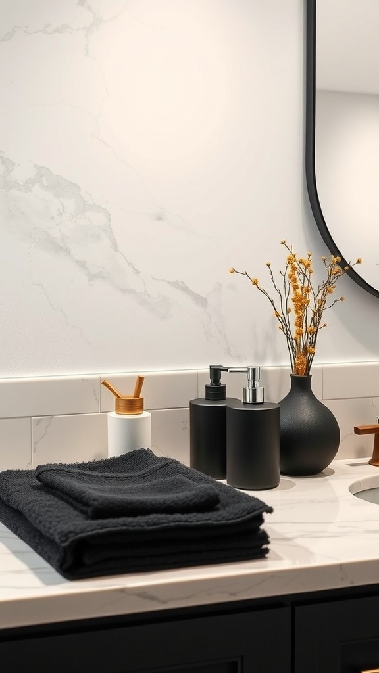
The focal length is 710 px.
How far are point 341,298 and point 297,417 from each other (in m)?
0.32

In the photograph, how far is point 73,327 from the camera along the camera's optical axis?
4.26 ft

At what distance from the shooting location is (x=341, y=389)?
1473 mm

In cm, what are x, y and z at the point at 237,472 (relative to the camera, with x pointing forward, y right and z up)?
(115, 8, -22)

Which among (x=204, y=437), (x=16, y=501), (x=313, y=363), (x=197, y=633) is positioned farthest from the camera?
(x=313, y=363)

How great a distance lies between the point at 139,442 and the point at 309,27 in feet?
2.94

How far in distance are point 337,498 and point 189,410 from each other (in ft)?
1.05

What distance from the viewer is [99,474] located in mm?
1021

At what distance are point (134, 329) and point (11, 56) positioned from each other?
1.75 ft

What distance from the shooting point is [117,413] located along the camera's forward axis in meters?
1.22

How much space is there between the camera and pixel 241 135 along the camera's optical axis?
4.60ft

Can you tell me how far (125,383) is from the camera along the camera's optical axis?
51.7 inches

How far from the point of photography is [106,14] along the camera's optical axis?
4.30 feet

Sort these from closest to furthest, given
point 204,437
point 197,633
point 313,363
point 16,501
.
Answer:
1. point 197,633
2. point 16,501
3. point 204,437
4. point 313,363

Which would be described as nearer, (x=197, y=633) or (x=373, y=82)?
(x=197, y=633)

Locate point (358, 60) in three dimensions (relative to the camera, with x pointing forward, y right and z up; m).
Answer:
(1.47, 0.35, 0.57)

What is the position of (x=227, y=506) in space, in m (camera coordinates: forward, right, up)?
(0.87, 0.05, -0.21)

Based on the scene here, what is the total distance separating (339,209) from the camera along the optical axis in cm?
146

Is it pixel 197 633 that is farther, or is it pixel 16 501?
pixel 16 501

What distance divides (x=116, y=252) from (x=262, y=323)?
329mm

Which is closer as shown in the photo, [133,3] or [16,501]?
[16,501]

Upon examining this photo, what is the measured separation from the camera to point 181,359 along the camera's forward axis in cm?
137

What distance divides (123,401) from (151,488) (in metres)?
0.29
